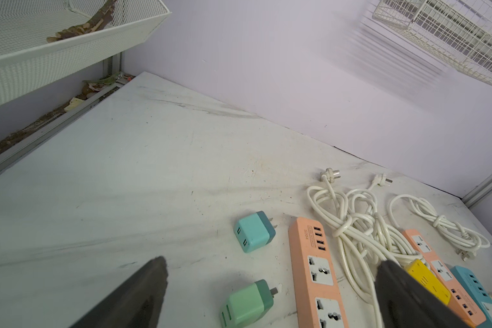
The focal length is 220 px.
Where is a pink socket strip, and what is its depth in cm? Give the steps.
Location: (318, 280)
Opposite edges: (294, 285), (336, 280)
Span in the image = sqrt((336 - 294)**2 + (285 - 280)**2) = 42 px
Physical span ~ 5.7 cm
Distance = focal length * physical span / span in the image = 220 * 5.7 / 42 = 29.9 cm
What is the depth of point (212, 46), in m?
0.511
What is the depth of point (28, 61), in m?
0.170
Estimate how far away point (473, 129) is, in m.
0.657
